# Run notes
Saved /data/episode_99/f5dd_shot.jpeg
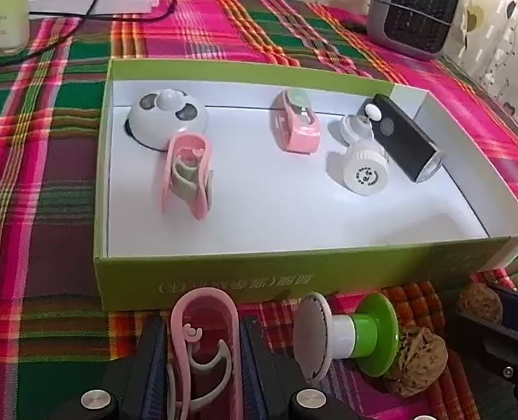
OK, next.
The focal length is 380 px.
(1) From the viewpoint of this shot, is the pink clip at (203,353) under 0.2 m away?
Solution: yep
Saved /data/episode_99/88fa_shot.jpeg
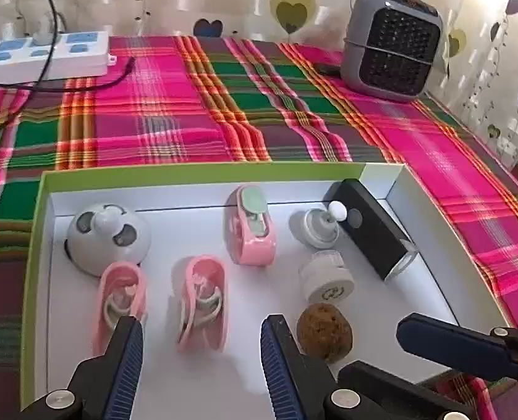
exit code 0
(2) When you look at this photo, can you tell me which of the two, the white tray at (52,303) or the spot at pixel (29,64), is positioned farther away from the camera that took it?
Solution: the spot at pixel (29,64)
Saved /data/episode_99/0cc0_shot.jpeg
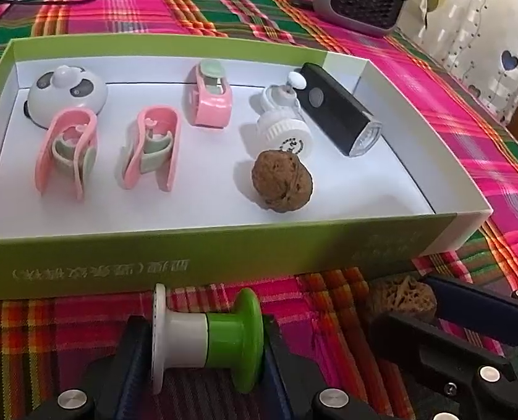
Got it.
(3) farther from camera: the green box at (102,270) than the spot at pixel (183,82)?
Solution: nope
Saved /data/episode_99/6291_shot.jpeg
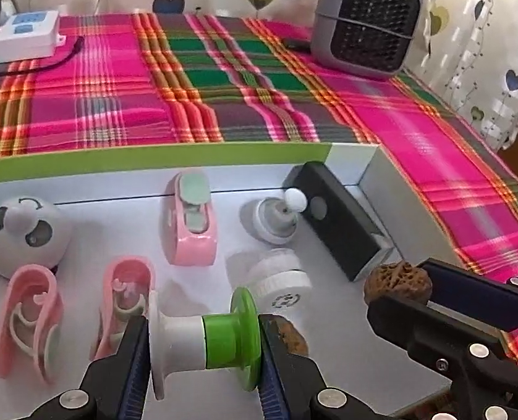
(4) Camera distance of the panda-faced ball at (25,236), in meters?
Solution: 0.139 m
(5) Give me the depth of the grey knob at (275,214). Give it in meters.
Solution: 0.186 m
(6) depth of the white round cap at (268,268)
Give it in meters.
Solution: 0.156 m
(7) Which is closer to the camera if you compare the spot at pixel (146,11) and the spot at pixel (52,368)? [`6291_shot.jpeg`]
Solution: the spot at pixel (52,368)
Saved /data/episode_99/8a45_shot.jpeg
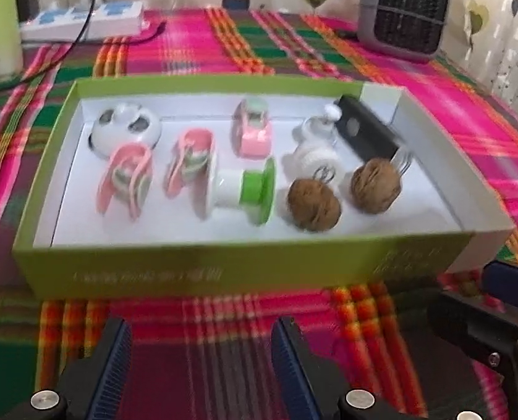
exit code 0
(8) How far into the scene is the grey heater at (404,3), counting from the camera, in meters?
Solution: 0.385 m
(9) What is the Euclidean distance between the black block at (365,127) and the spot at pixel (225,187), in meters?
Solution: 0.109 m
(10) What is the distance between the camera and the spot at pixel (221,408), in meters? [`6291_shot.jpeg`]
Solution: 0.133 m
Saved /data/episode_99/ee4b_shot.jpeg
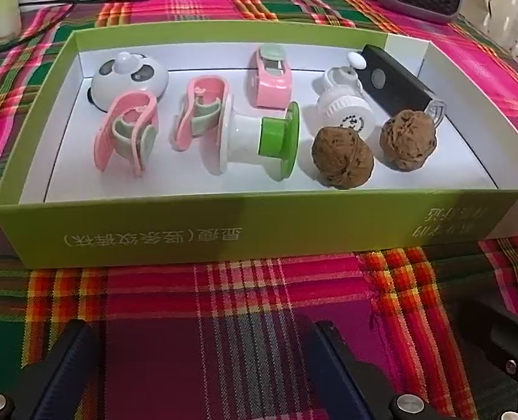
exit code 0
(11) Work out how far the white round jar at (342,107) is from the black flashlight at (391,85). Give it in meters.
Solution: 0.061 m
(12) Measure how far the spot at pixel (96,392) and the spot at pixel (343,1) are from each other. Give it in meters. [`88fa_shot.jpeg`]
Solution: 0.586 m
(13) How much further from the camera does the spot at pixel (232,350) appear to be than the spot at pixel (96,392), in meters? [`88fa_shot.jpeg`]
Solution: 0.099 m
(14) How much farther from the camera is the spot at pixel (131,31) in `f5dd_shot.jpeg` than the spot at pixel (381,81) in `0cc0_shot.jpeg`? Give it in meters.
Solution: 0.066 m
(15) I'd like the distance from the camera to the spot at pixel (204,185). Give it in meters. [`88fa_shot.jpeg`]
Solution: 0.220 m
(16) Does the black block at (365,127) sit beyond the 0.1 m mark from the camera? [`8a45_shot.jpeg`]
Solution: yep
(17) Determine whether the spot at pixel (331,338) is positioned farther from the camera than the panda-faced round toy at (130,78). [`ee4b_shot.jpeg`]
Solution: nope
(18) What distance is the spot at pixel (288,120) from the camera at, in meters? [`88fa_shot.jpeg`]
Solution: 0.338 m
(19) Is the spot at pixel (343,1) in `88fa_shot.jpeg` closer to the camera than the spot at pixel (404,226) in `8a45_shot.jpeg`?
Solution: nope
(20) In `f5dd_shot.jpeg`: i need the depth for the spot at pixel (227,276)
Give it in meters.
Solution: 0.132 m
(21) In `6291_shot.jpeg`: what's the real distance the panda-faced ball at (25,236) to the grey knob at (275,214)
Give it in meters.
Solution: 0.116 m
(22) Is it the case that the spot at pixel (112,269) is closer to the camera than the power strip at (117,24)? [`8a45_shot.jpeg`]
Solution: yep
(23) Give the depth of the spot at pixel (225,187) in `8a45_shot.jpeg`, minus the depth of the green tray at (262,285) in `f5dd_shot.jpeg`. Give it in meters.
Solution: 0.046 m
